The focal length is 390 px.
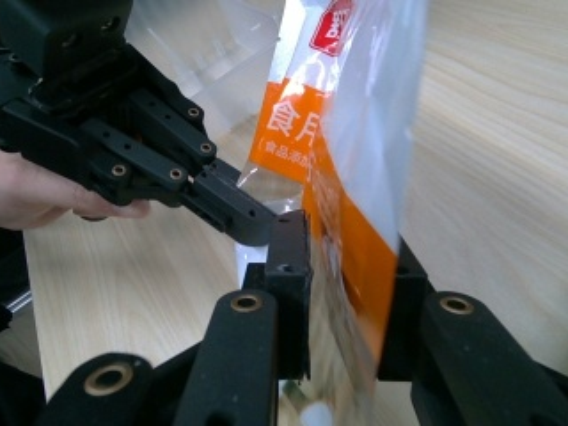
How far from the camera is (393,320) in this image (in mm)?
77

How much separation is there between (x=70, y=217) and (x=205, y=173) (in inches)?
9.11

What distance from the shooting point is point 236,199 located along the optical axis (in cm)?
16.8

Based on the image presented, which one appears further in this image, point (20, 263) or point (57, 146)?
point (20, 263)

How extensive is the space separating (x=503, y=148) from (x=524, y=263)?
80mm

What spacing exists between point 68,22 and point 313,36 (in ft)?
0.292

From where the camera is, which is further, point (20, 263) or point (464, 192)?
point (20, 263)

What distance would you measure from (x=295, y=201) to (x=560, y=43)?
245 millimetres

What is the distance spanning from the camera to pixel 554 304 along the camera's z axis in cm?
17.5

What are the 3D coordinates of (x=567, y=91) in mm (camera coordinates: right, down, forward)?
(181, -78, 241)

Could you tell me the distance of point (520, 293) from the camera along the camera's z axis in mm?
183

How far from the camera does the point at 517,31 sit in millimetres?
290

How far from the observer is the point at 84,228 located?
1.076 feet

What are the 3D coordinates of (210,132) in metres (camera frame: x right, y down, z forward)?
(-0.061, -0.067, 0.323)

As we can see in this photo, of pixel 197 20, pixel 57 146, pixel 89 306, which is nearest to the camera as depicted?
pixel 57 146

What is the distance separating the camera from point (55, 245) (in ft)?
1.072

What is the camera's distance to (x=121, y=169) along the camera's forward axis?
6.44 inches
